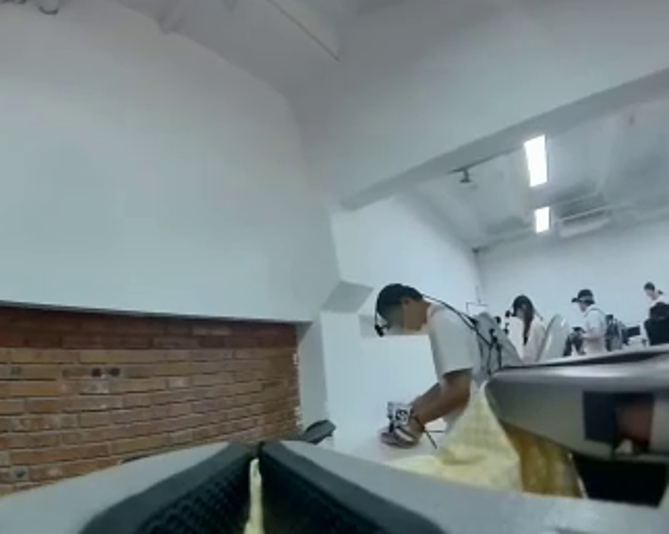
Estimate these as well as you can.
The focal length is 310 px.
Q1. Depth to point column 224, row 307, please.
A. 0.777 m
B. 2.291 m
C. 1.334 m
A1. C.

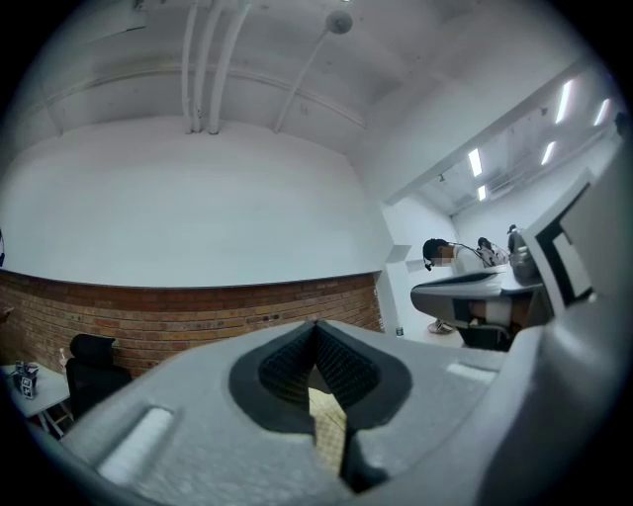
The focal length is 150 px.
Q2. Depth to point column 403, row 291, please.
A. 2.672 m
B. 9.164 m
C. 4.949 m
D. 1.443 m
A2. D.

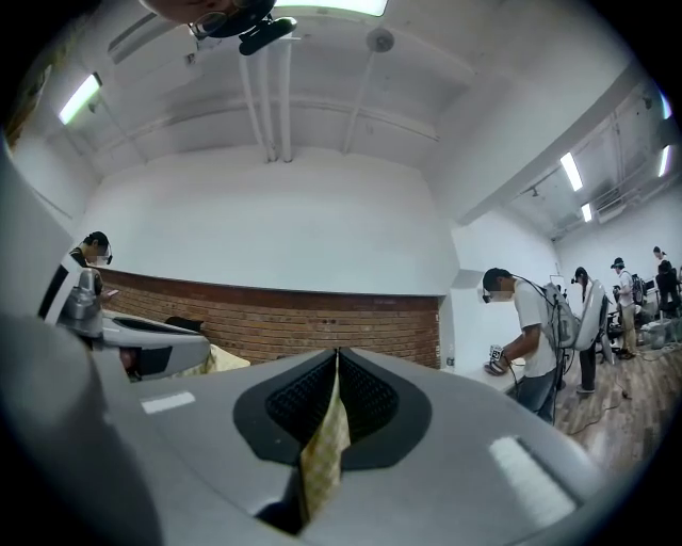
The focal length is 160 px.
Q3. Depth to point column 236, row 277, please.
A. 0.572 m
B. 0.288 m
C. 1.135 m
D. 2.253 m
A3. C.

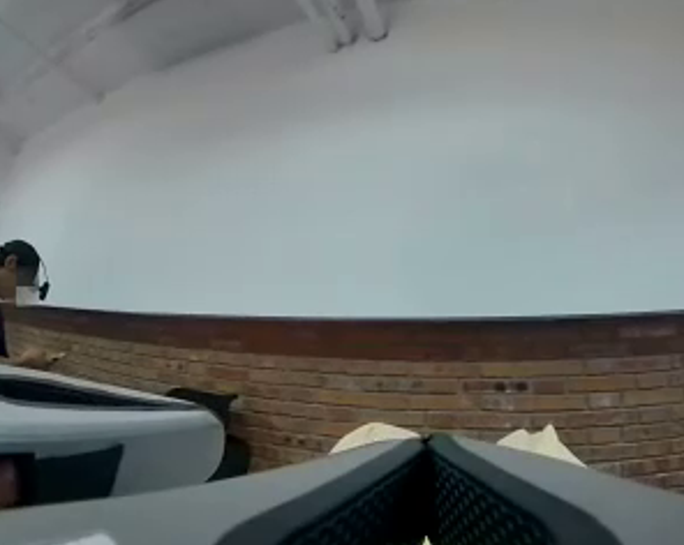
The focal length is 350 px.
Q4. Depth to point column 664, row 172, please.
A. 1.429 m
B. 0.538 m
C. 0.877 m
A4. C.

